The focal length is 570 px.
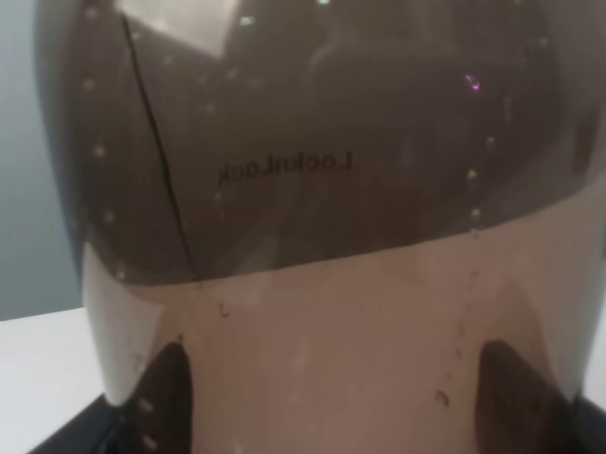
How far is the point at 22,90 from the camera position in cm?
33.8

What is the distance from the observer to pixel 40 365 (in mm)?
250

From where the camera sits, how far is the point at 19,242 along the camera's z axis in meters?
0.368

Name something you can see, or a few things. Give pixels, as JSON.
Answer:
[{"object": "bottle", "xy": [313, 188]}]

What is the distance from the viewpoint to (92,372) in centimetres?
24.4

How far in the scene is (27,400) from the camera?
23.3 cm
